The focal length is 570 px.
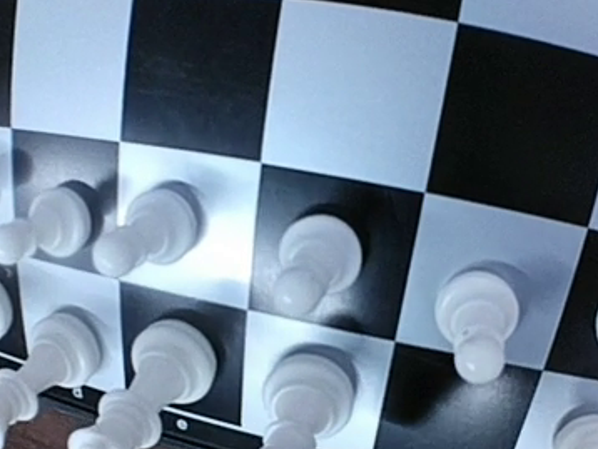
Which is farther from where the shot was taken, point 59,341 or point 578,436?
point 59,341

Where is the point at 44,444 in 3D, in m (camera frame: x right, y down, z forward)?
(-0.092, 0.074, 0.177)

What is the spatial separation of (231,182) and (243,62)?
23 millimetres

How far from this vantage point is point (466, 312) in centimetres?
9.8

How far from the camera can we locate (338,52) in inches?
3.90

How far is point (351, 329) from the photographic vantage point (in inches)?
4.47

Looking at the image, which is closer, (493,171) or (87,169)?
(493,171)

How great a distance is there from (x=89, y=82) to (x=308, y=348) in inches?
2.88

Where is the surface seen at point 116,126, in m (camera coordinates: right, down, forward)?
(-0.038, -0.021, 0.114)

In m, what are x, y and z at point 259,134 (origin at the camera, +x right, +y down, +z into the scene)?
(-0.008, -0.017, 0.107)

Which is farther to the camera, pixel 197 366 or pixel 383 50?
pixel 197 366

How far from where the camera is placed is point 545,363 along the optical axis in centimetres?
10.5

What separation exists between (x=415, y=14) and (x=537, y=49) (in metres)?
0.022

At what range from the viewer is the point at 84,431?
0.091 meters

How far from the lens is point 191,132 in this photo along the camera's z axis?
11.0cm

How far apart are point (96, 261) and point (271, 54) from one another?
4.8cm

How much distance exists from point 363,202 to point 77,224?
62 mm

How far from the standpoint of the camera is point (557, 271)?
0.326ft

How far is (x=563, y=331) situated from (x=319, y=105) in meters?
0.065

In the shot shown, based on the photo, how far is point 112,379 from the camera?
0.135 metres

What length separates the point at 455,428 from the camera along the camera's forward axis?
4.50 inches
